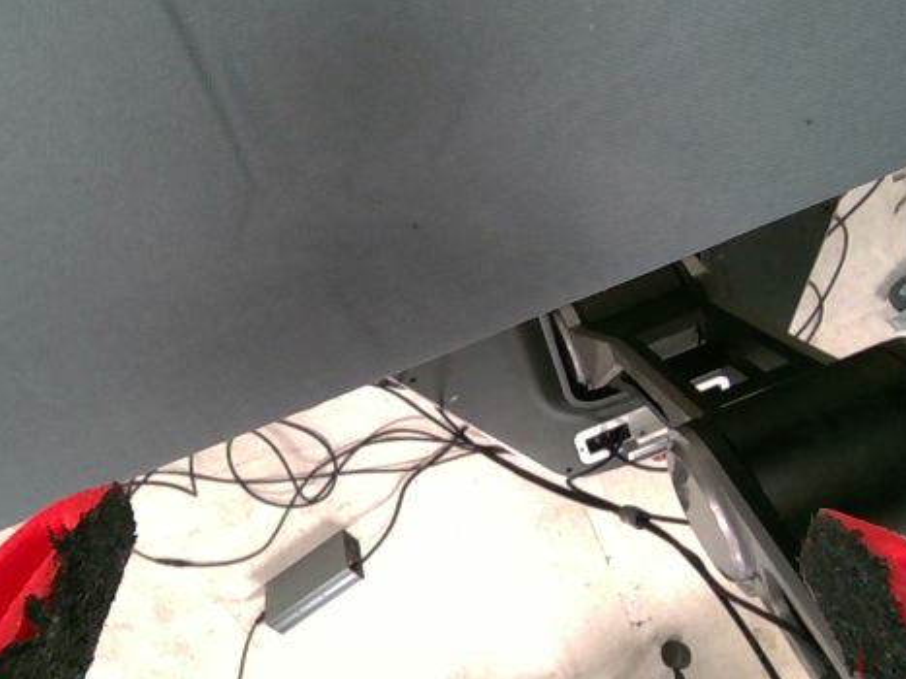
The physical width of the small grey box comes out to 0.3 ft.
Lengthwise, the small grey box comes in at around 0.8 ft.
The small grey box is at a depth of 4.7 ft.
